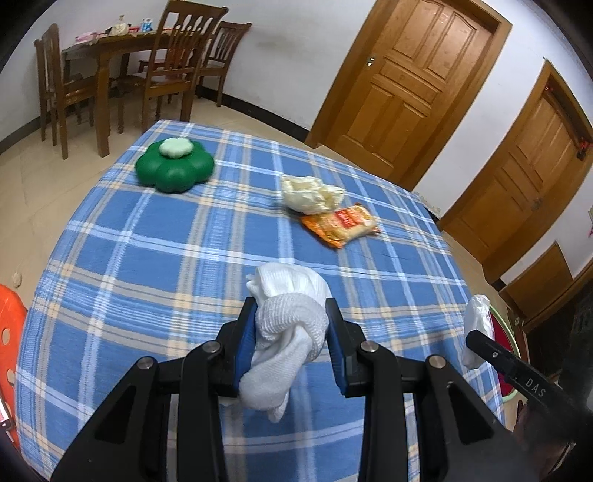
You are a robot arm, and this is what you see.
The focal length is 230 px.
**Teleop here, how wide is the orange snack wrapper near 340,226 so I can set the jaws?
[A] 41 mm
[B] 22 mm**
A

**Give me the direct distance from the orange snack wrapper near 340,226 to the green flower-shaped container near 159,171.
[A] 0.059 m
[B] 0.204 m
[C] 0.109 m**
B

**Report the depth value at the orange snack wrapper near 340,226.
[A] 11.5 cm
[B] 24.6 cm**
B

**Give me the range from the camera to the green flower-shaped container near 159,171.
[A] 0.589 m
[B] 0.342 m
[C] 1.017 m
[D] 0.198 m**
D

